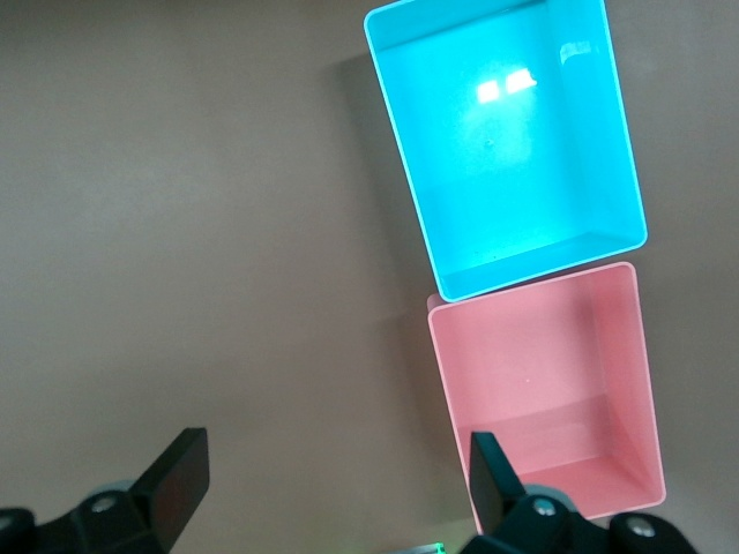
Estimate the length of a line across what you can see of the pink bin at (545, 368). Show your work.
Physical span ~ 25.4 cm
Edges: (452, 417), (649, 382)
Apparent span = sqrt((649 - 452)**2 + (417 - 382)**2) = 200 px
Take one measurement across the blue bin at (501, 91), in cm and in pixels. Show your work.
Physical span ~ 25.0 cm
Edges: (402, 158), (620, 96)
Apparent span = sqrt((620 - 402)**2 + (158 - 96)**2) = 227 px
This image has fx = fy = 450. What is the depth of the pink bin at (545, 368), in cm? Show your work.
Distance from the camera = focal length * physical span / apparent span = 450 * 25.4 / 200 = 57.1 cm
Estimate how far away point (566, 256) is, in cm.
53.0
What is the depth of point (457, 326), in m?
0.612
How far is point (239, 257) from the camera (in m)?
0.597
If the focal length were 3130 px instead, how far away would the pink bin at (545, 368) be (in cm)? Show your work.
Distance from the camera = focal length * physical span / apparent span = 3130 * 25.4 / 200 = 397.5 cm
